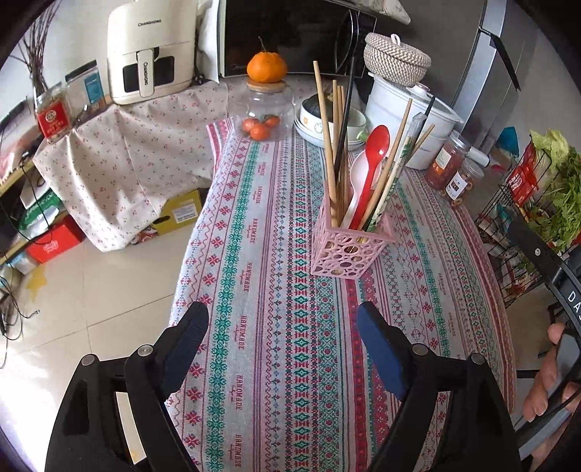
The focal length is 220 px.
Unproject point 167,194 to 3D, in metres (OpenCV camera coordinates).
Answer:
(-0.319, -0.137, 0.540)

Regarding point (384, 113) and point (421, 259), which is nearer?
point (421, 259)

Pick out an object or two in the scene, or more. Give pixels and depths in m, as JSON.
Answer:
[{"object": "pink lattice holder", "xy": [350, 248], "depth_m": 0.242}, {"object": "red spoon", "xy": [370, 166], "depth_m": 0.227}, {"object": "striped tablecloth", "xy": [275, 326], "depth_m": 0.250}]

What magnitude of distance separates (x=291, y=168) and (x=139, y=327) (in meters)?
0.570

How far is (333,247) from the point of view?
24.0 cm

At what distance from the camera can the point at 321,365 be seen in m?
0.228

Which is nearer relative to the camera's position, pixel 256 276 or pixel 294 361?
pixel 294 361

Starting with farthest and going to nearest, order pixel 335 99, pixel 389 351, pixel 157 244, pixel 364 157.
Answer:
pixel 157 244
pixel 364 157
pixel 335 99
pixel 389 351

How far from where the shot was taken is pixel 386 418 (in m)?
0.188

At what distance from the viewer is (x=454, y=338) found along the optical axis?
0.811 feet

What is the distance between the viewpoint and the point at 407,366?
0.064 meters

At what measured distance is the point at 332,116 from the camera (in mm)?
400

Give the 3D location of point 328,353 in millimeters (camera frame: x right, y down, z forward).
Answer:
(52, 127, 237)

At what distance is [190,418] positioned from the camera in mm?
171

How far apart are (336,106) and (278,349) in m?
0.282

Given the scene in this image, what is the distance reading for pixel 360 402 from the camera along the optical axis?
0.202 metres

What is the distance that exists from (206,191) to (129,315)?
44.4 centimetres

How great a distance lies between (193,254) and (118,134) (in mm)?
422
